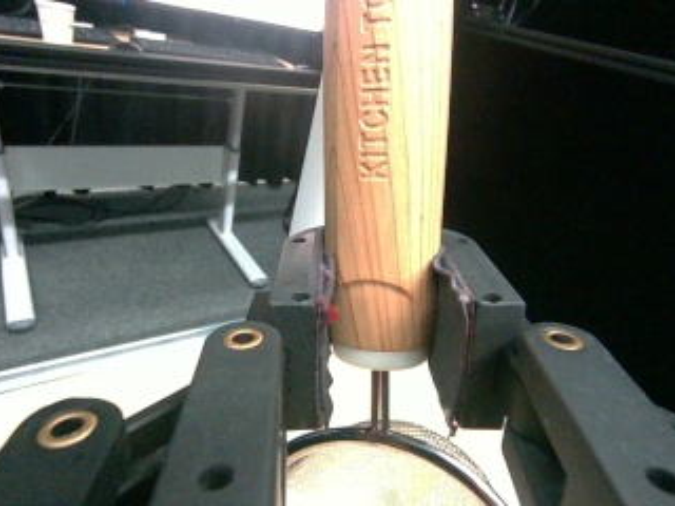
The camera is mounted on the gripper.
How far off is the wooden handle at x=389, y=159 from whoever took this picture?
0.088m

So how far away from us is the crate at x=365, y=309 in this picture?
I don't see a crate.

